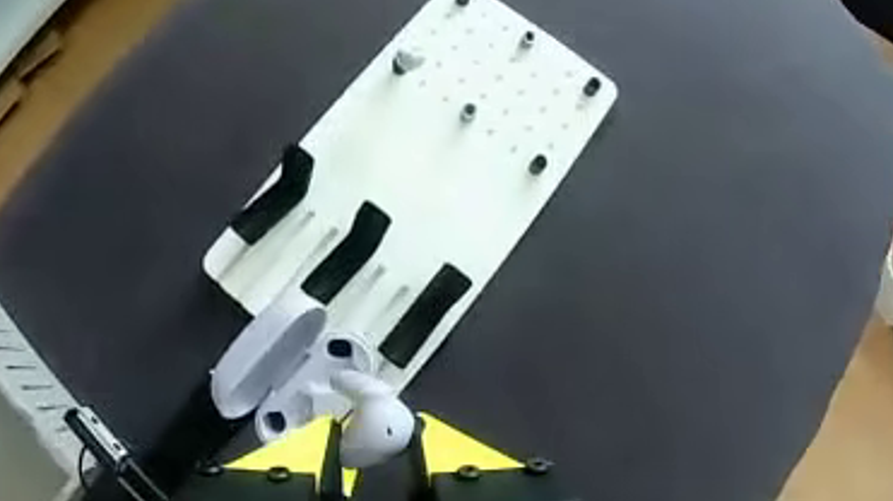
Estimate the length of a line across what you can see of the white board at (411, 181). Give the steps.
True span ≈ 16.0 cm
Endpoints: (325, 113), (507, 256)
Span in pixels = sqrt((507 - 325)^2 + (256 - 113)^2) = 231 px
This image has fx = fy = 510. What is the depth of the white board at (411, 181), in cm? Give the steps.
Distance = focal length * true span / span in pixels = 510 * 16.0 / 231 = 35.3 cm
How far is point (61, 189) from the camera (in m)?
0.351
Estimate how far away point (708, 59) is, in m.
0.367
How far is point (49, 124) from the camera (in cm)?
115.7
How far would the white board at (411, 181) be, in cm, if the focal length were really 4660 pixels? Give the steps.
Distance = focal length * true span / span in pixels = 4660 * 16.0 / 231 = 322.8 cm
